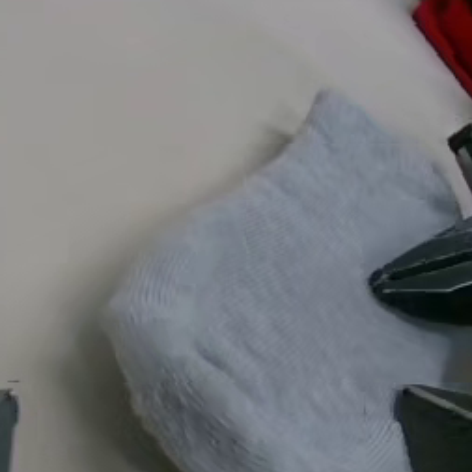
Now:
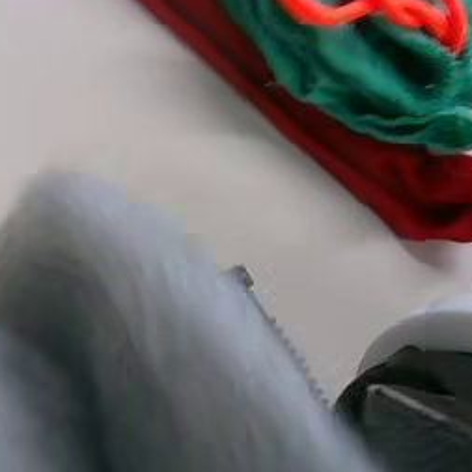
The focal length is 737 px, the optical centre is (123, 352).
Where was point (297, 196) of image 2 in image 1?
out of view
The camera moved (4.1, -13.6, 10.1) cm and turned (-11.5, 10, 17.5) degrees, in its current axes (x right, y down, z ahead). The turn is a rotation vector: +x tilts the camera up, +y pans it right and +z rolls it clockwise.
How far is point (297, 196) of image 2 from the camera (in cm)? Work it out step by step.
In image 1: out of view, so can't triangulate
Depth by eye: about 29.1 cm
